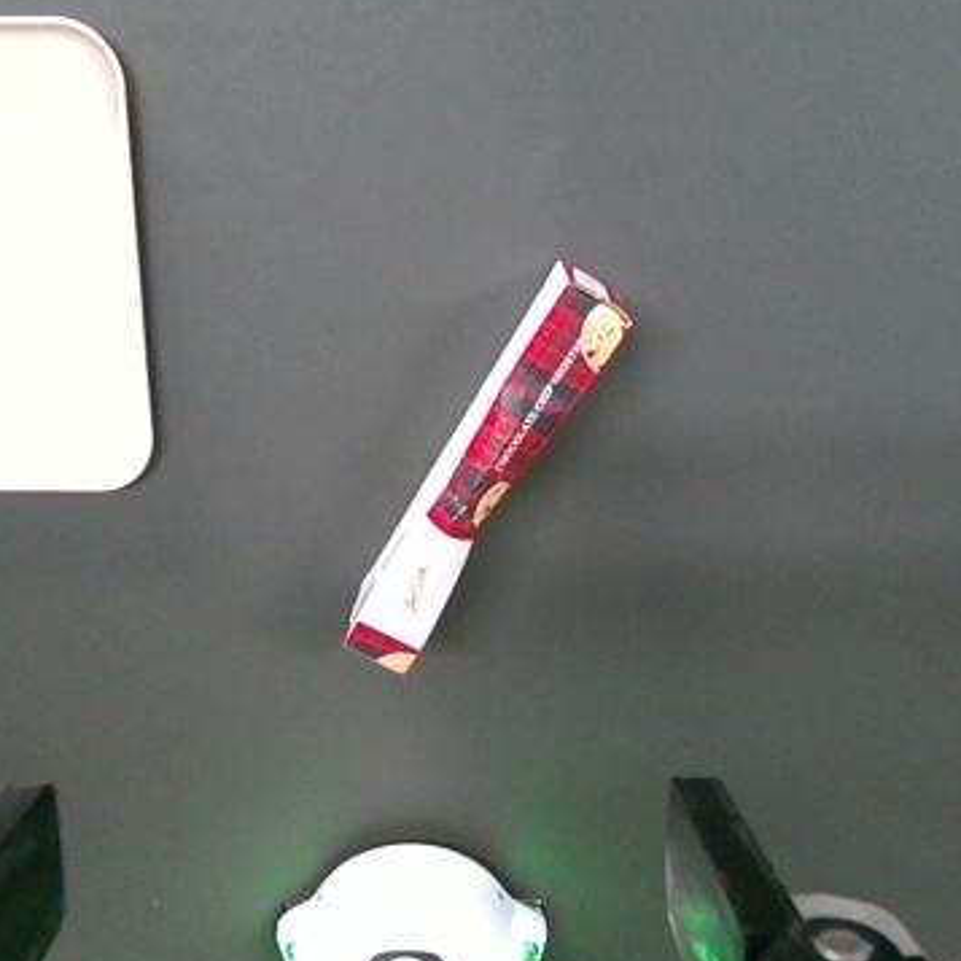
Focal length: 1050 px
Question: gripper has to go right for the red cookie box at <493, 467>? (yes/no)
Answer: yes

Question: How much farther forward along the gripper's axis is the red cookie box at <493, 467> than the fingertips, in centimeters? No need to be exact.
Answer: For the fingertips to be even with the red cookie box at <493, 467>, the arm must advance 39 cm.

